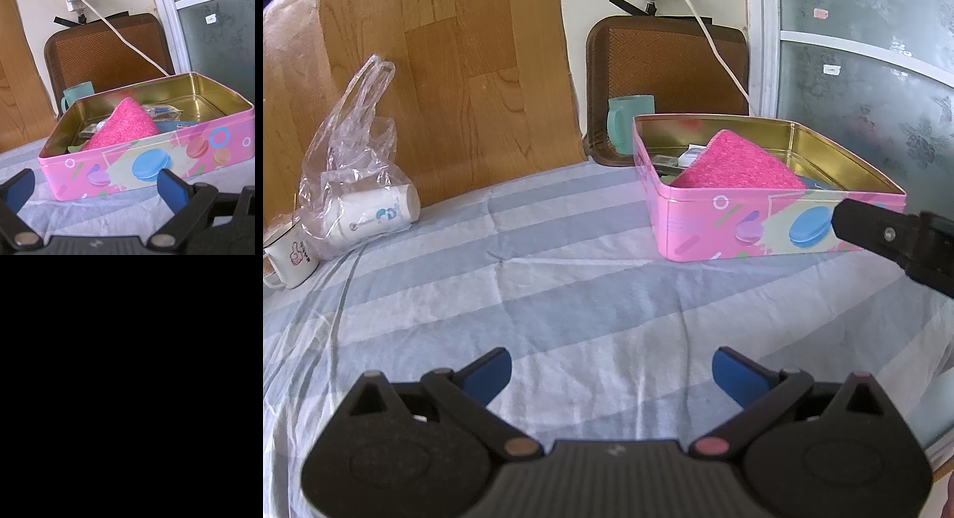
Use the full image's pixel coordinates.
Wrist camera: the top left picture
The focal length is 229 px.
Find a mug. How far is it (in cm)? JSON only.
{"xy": [79, 94], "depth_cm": 55.0}
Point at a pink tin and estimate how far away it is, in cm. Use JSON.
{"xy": [149, 164], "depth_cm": 27.0}
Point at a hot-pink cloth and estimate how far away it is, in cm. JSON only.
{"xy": [125, 128], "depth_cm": 34.8}
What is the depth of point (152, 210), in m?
0.247
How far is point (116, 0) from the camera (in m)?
0.566
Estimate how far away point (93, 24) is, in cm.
55.5
